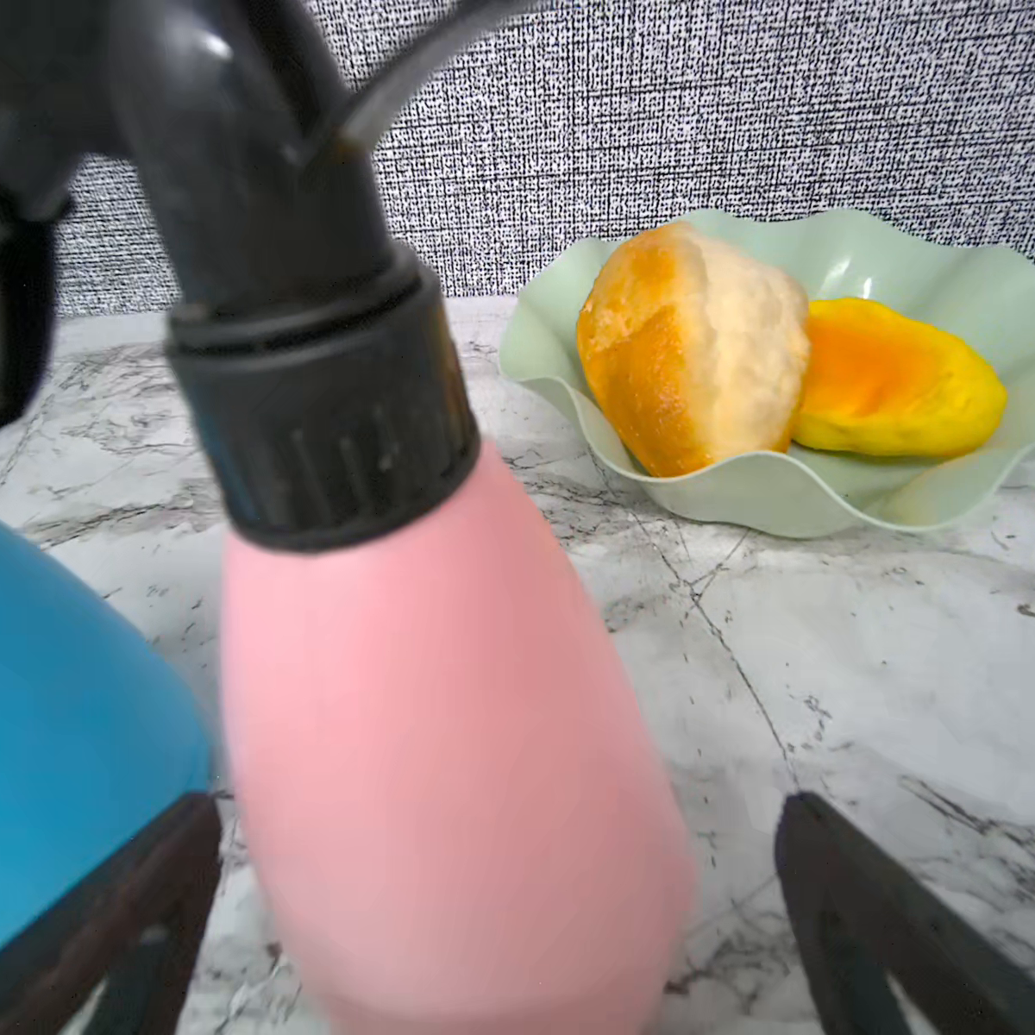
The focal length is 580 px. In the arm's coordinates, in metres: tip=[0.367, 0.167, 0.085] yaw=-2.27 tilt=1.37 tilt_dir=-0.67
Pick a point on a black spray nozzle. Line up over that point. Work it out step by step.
Black spray nozzle: pixel (197, 178)
Going straight down, the gripper lands at: (506, 832)
Offset right in the image ≈ -0.018 m
Offset up in the image ≈ 0.015 m
Image right, in the arm's axes = (cos(yaw), sin(yaw)) = (cos(-2.27), sin(-2.27)) = (-0.644, -0.765)
Image up, in the arm's axes = (-sin(yaw), cos(yaw)) = (0.765, -0.644)
Move = offset right × image right + offset up × image up = -0.018 × (-0.644, -0.765) + 0.015 × (0.765, -0.644) = (0.023, 0.004) m
Target = tip + move = (0.367, 0.167) + (0.023, 0.004) = (0.390, 0.171) m
Distance to move = √(0.023² + 0.004²) = 0.023 m
Lined up before moving (within 0.02 m)? 0.023 ≥ 0.02, so no
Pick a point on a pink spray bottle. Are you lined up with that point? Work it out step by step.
Pink spray bottle: pixel (439, 718)
Going straight down, the gripper lands at: (506, 832)
Offset right in the image ≈ -0.005 m
Offset up in the image ≈ -0.002 m
Image right, in the arm's axes = (cos(yaw), sin(yaw)) = (cos(-2.27), sin(-2.27)) = (-0.644, -0.765)
Image up, in the arm's axes = (-sin(yaw), cos(yaw)) = (0.765, -0.644)
Move = offset right × image right + offset up × image up = -0.005 × (-0.644, -0.765) + (-0.002) × (0.765, -0.644) = (0.002, 0.005) m
Target = tip + move = (0.367, 0.167) + (0.002, 0.005) = (0.369, 0.172) m
Distance to move = √(0.002² + 0.005²) = 0.005 m
Lined up (within 0.02 m)? 0.005 < 0.02, so yes
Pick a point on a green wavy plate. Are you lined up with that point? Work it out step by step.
Green wavy plate: pixel (995, 295)
Going straight down, the gripper lands at: (506, 832)
Offset right in the image ≈ 0.209 m
Offset up in the image ≈ 0.206 m
Image right, in the arm's axes = (cos(yaw), sin(yaw)) = (cos(-2.27), sin(-2.27)) = (-0.644, -0.765)
Image up, in the arm's axes = (-sin(yaw), cos(yaw)) = (0.765, -0.644)
Move = offset right × image right + offset up × image up = 0.209 × (-0.644, -0.765) + 0.206 × (0.765, -0.644) = (0.023, -0.293) m
Target = tip + move = (0.367, 0.167) + (0.023, -0.293) = (0.390, -0.126) m
Distance to move = √(0.023² + (-0.293)²) = 0.294 m
Lined up (within 0.02 m)? 0.294 ≥ 0.02, so no
